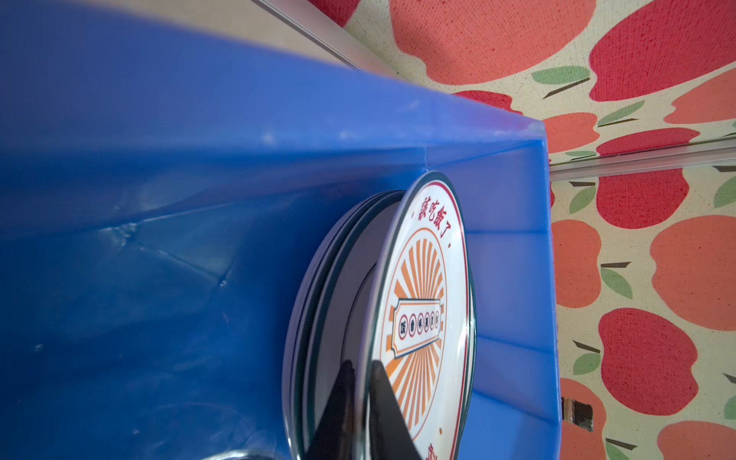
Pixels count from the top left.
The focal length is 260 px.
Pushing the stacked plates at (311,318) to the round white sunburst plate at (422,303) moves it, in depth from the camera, farther
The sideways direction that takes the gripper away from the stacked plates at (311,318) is right.
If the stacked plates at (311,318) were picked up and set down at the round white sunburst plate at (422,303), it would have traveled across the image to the right.
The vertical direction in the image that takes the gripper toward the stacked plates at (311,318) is up.
